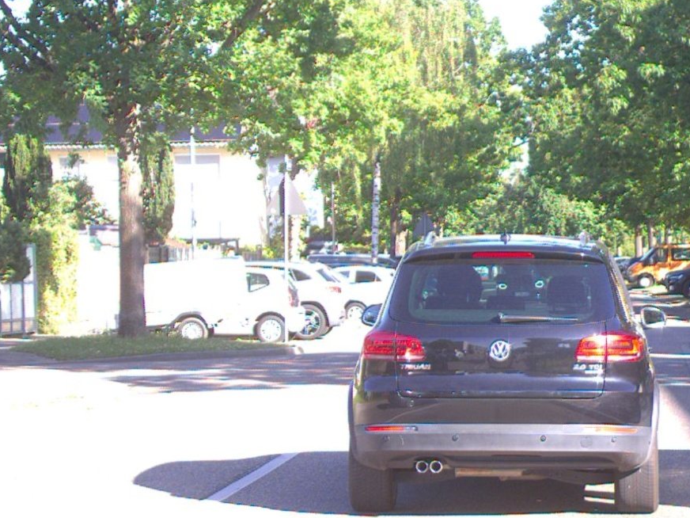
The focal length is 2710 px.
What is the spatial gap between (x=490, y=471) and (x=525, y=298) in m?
0.98

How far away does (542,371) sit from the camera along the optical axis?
49.3ft

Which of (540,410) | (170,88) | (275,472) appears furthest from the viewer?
(170,88)

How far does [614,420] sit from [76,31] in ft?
95.4

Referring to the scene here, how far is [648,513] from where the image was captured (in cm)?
1537

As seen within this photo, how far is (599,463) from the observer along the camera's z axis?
15030 mm

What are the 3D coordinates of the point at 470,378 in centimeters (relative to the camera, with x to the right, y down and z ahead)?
(70, 66, 1498)

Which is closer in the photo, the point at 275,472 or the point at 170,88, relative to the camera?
the point at 275,472

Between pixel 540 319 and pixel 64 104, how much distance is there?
3005 centimetres

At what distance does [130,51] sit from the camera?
144 feet

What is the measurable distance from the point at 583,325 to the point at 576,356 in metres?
0.17

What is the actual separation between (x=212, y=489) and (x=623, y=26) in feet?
196

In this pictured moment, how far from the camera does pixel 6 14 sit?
44293mm

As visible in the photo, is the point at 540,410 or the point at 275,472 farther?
the point at 275,472

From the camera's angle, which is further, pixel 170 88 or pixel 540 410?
pixel 170 88

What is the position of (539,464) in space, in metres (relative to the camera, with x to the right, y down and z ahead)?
(1.08, 1.13, 15.03)

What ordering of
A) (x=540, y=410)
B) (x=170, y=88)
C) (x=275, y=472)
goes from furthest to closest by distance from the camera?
(x=170, y=88) > (x=275, y=472) > (x=540, y=410)

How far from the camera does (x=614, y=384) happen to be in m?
15.0

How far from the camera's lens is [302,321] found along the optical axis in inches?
2042

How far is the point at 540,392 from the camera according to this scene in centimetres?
1500

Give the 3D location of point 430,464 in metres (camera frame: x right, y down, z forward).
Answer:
(0.47, 1.14, 15.12)

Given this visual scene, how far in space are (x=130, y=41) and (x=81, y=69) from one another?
3.76 feet

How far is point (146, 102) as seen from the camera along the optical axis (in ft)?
150
